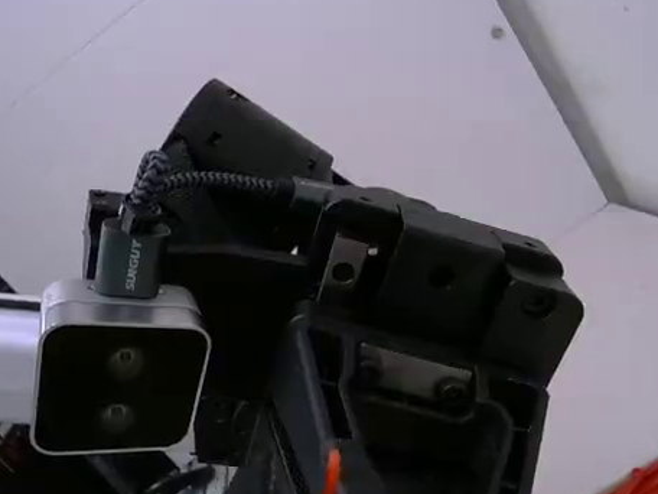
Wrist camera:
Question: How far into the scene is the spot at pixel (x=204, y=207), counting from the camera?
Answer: It's roughly 19.8 cm from the lens.

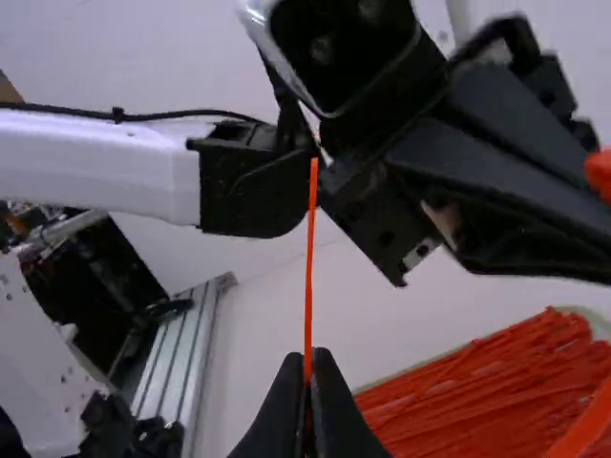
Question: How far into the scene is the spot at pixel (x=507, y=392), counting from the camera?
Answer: It's roughly 40.3 cm from the lens.

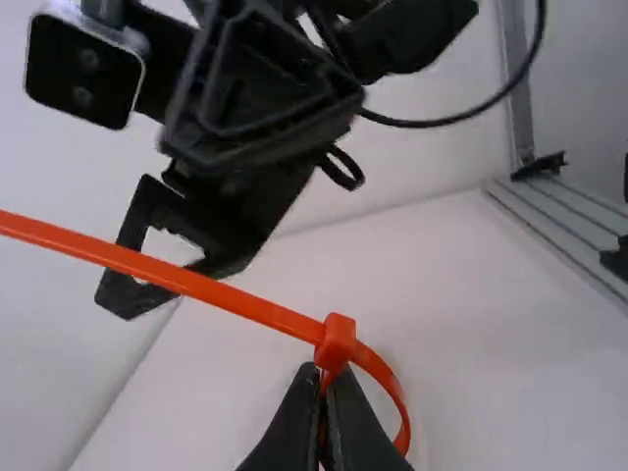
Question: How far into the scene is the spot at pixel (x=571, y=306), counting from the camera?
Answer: It's roughly 45.7 cm from the lens.

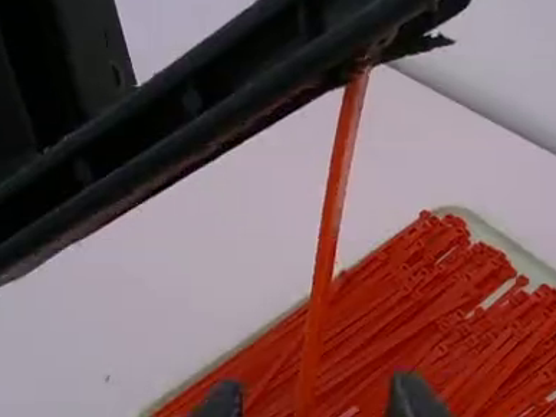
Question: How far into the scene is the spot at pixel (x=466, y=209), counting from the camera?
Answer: It's roughly 55.3 cm from the lens.

